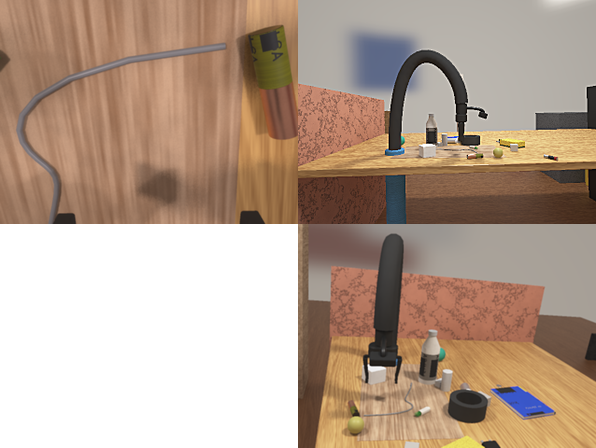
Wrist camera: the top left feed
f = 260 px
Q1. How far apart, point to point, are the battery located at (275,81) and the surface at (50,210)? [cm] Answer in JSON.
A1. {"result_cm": 18.3}

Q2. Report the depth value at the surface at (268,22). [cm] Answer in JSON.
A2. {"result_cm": 15.0}

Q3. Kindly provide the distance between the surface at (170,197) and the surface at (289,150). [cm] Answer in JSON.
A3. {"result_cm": 9.0}

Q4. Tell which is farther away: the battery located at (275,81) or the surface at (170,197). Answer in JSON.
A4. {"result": "surface at (170,197)"}

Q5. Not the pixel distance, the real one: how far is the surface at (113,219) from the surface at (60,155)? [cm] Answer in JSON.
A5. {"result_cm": 6.6}

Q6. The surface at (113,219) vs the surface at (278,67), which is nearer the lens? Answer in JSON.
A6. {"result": "surface at (278,67)"}

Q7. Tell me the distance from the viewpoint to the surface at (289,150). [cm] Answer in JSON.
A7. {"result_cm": 17.7}

